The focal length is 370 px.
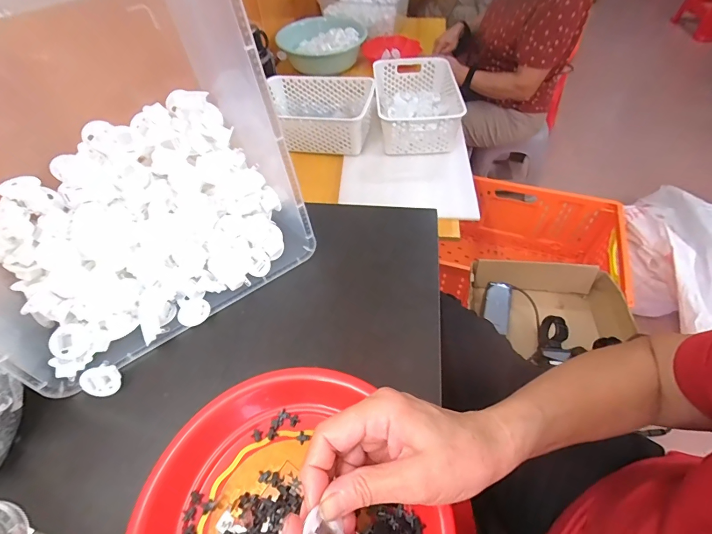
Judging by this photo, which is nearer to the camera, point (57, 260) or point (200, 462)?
point (200, 462)

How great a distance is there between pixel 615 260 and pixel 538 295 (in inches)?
15.04

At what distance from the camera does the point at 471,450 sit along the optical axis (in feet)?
0.720

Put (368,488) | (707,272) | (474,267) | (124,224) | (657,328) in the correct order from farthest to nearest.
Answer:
(657,328), (707,272), (474,267), (124,224), (368,488)

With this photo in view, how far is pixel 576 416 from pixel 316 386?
209 millimetres

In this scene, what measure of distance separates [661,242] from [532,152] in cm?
60.8

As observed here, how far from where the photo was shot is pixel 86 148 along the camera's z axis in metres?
0.372

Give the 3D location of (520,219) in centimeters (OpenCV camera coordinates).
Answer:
(57.4, -16.7, 128.9)

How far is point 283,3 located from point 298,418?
5.902 feet

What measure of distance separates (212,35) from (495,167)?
1598 millimetres

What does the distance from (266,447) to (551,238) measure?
1.257m

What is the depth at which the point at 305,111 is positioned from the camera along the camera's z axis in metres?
1.052

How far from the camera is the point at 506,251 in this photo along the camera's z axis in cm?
140.3

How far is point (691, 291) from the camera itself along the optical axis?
3.008 feet

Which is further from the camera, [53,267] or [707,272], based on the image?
[707,272]

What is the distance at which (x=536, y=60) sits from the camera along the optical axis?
3.361ft

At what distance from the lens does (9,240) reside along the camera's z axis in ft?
1.179

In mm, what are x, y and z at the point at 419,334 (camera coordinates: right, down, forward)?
(65, 69, 376)

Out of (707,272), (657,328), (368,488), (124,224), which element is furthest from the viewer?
(657,328)

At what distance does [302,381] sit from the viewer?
1.101 feet

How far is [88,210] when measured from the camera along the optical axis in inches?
15.15

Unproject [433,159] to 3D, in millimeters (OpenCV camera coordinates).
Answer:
(194, -269, 926)

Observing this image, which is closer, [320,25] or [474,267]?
[474,267]
